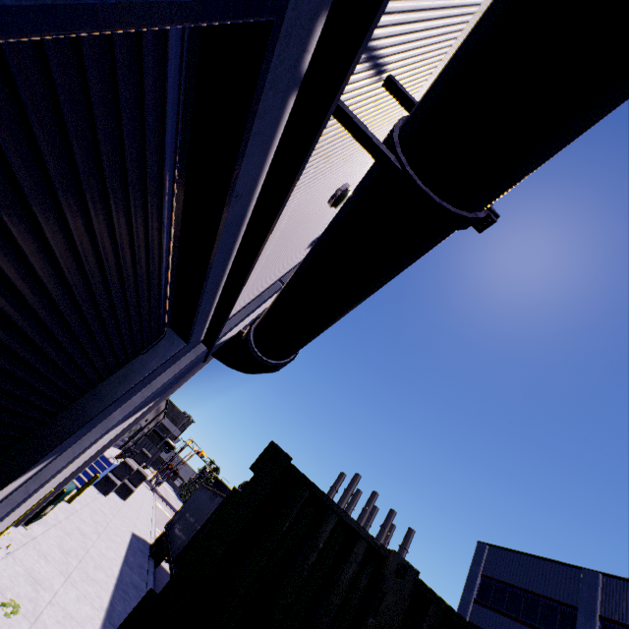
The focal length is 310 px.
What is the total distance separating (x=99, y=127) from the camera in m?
1.59

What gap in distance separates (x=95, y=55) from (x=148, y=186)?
0.92 m

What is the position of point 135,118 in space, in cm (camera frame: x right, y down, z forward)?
(-97, -106, 171)

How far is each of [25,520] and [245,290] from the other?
799cm

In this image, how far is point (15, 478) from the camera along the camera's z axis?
3992 millimetres

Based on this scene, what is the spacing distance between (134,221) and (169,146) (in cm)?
65

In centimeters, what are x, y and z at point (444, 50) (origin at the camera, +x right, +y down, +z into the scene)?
(156, -317, 377)

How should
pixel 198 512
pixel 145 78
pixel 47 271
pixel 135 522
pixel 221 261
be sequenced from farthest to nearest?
pixel 135 522
pixel 198 512
pixel 221 261
pixel 47 271
pixel 145 78

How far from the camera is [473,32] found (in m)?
2.00

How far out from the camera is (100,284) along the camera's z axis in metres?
2.69

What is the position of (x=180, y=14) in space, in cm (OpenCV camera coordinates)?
(-48, -106, 111)

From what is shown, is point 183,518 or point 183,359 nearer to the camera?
point 183,359

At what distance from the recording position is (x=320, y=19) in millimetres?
1744

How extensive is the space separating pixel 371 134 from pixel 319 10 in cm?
94

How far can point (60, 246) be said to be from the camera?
6.61ft

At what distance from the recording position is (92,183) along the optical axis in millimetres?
1827

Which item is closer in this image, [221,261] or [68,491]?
[221,261]

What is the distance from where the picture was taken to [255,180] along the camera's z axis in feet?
8.75

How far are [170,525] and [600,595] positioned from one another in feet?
83.6

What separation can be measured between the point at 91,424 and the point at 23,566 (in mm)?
4467

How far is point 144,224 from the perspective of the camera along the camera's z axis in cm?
251

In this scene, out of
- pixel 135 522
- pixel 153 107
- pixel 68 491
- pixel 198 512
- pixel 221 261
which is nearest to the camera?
pixel 153 107
